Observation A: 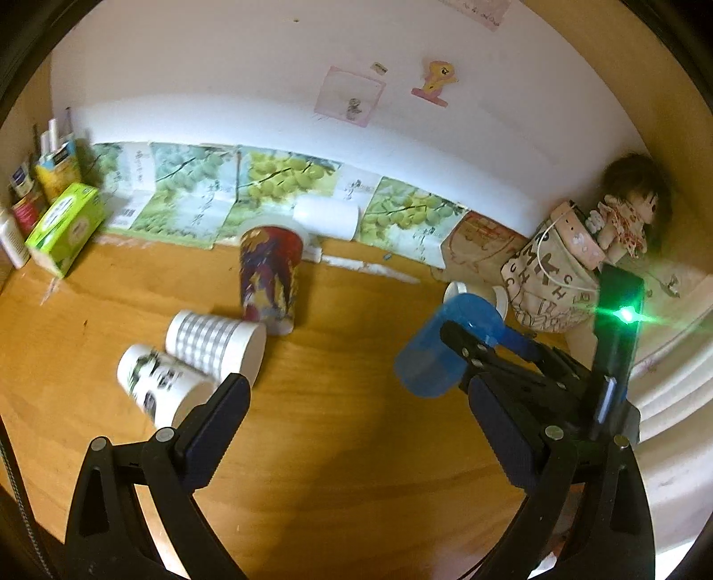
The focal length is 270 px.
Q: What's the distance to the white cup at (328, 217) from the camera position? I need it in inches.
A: 14.3
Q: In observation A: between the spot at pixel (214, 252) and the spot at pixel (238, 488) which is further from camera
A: spot at pixel (214, 252)
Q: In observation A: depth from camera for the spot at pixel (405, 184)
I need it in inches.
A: 14.6
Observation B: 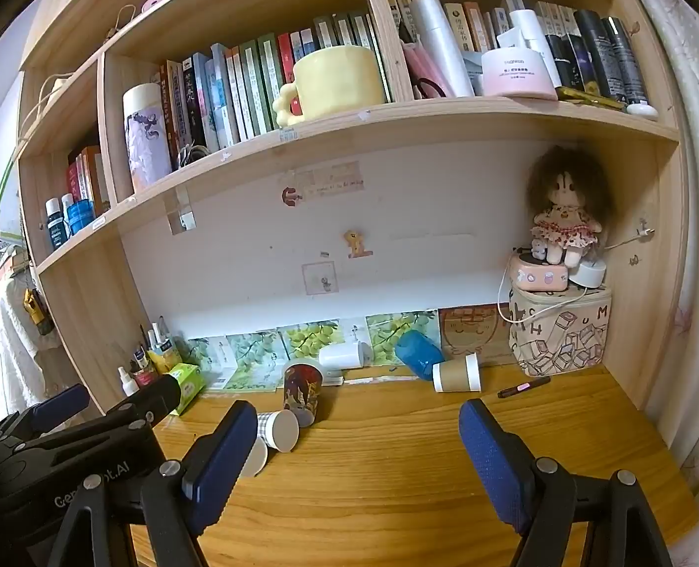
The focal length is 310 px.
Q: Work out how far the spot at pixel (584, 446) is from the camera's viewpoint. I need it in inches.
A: 12.1
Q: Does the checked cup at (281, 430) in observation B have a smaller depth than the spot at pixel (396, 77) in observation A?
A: No
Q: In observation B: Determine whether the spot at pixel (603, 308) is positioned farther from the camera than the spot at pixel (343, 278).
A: No
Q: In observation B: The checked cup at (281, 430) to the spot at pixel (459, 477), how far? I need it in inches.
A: 11.2
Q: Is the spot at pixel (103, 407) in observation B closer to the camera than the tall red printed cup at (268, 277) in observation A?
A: No
